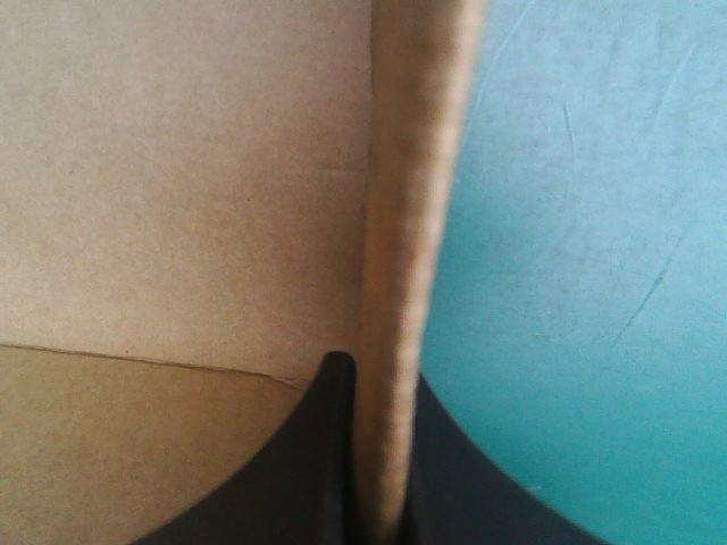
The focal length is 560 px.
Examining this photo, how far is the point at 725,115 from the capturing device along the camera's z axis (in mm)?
157

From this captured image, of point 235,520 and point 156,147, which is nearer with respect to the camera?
point 235,520

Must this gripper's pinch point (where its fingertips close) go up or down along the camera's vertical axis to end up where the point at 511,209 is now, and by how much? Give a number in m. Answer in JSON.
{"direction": "up", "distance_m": 0.043}

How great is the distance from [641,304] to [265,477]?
5.54 inches

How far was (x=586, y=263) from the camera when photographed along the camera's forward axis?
0.171m

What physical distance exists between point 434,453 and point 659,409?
0.442 ft

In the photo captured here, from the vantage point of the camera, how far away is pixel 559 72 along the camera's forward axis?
0.157 metres

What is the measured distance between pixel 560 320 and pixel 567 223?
0.031 metres

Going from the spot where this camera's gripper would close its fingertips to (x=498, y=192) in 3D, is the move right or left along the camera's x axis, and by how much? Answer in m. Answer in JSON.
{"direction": "right", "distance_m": 0.039}

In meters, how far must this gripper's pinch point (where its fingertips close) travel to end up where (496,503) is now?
0.056

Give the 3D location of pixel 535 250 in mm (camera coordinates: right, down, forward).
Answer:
(53, 1, 171)

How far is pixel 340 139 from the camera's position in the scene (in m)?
0.165

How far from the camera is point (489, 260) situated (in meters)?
0.173

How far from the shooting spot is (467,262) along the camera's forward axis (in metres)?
0.174

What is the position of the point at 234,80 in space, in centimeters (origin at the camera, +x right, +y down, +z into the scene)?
(-3.7, -4.8, 16.2)

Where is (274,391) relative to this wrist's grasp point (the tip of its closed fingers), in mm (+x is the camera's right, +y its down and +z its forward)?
(-31, 17, 66)

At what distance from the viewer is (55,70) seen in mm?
165

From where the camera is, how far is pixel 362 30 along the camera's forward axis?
15.6 cm

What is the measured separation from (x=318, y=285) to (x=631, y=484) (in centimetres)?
12.5

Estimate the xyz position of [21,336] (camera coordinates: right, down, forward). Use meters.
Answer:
(-0.114, 0.030, 0.189)

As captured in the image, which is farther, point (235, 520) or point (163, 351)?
point (163, 351)

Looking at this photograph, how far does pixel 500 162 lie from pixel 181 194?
97mm

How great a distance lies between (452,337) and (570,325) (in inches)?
1.45

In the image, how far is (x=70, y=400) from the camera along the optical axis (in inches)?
7.17

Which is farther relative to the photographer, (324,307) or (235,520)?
(324,307)
